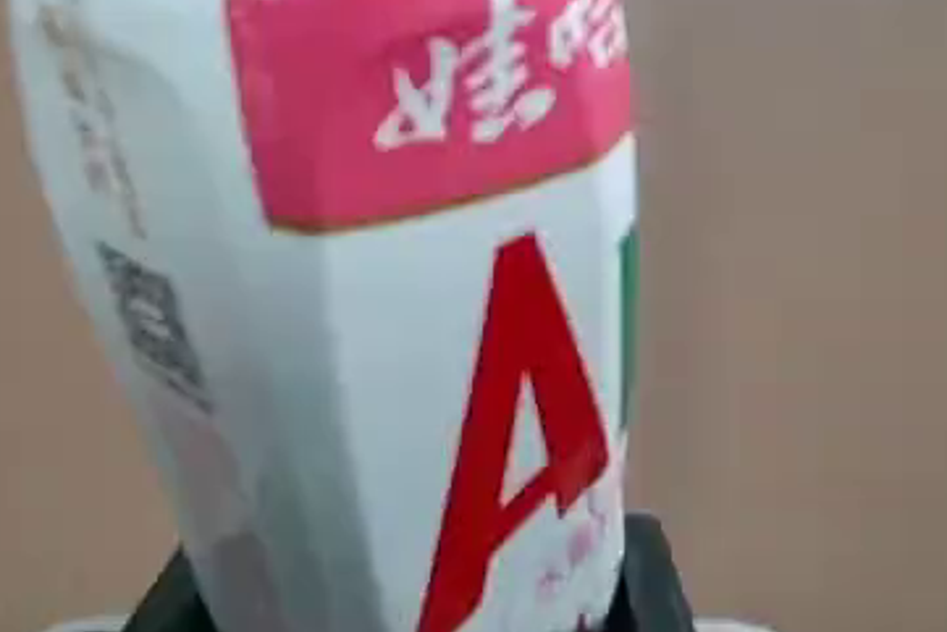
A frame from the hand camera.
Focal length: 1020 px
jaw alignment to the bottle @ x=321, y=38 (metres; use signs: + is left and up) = (0.00, 0.07)
